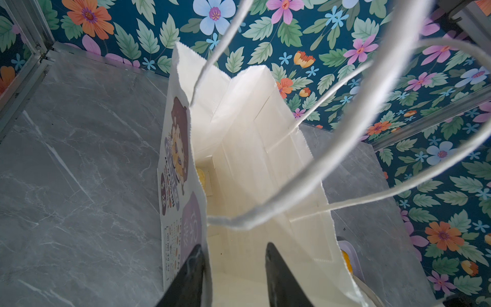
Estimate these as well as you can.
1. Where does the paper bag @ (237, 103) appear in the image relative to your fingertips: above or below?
The paper bag @ (237, 103) appears above the fingertips in the image.
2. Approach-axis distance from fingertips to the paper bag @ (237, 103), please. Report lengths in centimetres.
Looking down the gripper's axis, the fingertips are behind the paper bag @ (237, 103) by 15.2 centimetres.
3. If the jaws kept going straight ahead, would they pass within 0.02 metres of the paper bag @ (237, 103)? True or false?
False.
